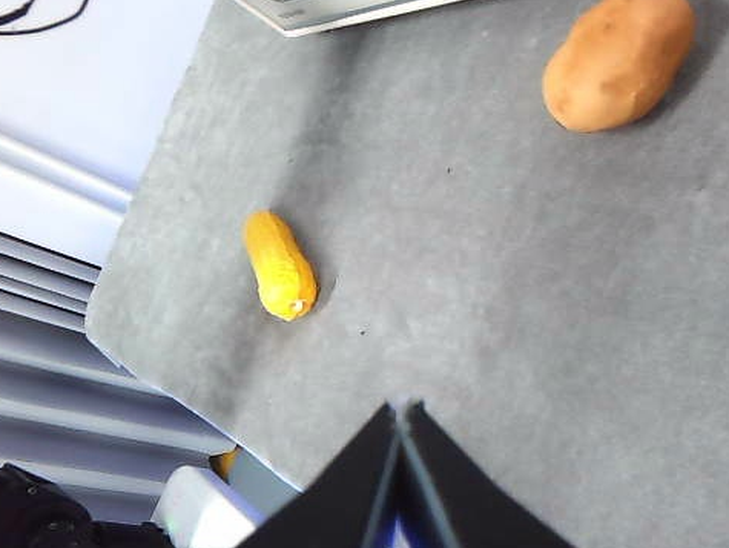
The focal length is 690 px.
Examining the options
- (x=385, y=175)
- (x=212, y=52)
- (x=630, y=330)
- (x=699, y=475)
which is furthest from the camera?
(x=212, y=52)

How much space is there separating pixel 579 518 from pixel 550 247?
0.158 meters

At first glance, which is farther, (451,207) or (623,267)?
(451,207)

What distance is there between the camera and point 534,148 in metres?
0.455

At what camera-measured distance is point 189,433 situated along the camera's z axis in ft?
5.819

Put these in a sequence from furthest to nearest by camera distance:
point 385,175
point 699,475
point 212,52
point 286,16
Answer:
point 212,52, point 286,16, point 385,175, point 699,475

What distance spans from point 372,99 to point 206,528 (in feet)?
1.281

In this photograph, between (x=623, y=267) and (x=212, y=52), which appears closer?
(x=623, y=267)

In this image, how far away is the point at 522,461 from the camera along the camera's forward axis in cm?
38.4

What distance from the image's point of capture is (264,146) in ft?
2.358

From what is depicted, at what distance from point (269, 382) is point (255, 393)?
0.062ft

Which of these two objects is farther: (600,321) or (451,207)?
(451,207)

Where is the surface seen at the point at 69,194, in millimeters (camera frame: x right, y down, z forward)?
(-598, -162, 1458)

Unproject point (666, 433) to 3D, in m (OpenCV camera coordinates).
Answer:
(0.148, 0.078, 0.331)

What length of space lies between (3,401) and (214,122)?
0.975 metres

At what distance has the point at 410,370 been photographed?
1.537ft

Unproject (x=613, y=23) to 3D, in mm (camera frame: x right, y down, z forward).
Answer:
(134, -135, 369)

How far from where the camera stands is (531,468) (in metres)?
0.378

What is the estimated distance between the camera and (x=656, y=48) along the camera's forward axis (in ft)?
1.179

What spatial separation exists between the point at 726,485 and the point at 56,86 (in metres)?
1.375

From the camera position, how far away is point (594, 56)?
0.371 meters

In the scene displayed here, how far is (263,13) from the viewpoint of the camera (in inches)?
26.92

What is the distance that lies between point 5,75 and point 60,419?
2.377 feet
